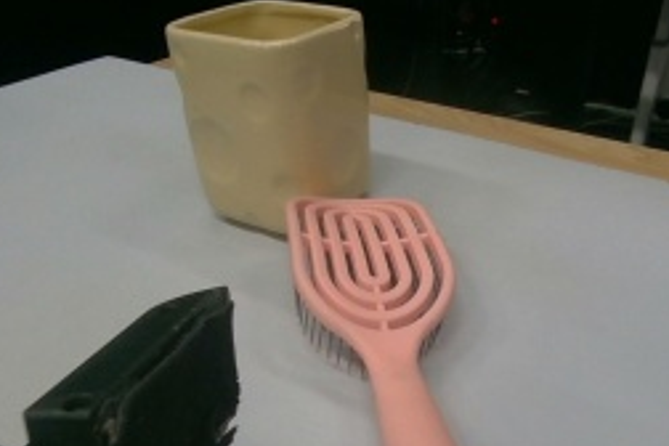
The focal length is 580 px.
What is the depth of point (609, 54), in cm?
163.8
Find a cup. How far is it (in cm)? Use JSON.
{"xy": [266, 54], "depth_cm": 26.5}
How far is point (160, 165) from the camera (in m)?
0.41
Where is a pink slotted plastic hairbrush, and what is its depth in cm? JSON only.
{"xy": [372, 264], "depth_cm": 26.4}
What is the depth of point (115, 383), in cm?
6.5
